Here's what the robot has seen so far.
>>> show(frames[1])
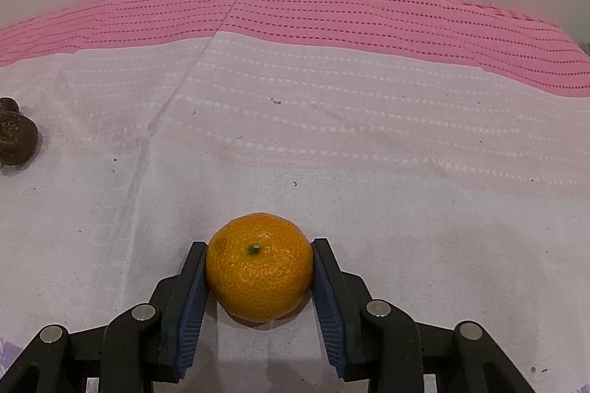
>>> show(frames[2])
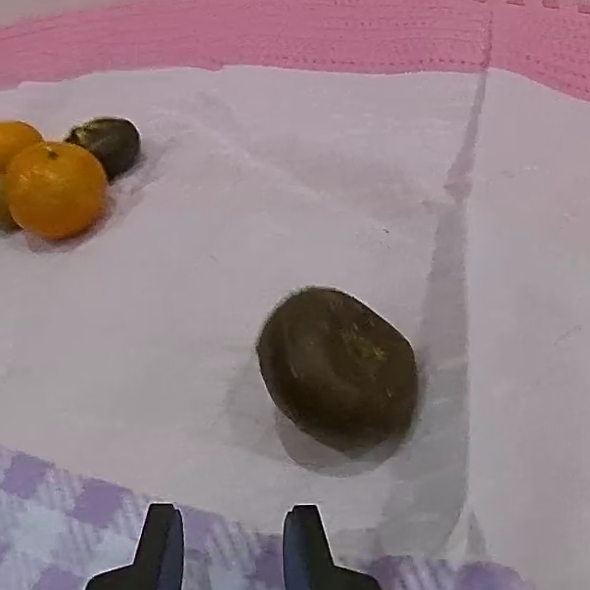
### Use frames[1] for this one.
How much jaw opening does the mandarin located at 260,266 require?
Approx. 3.6 cm

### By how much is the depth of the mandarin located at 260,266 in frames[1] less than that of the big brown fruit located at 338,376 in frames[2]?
3.7 cm

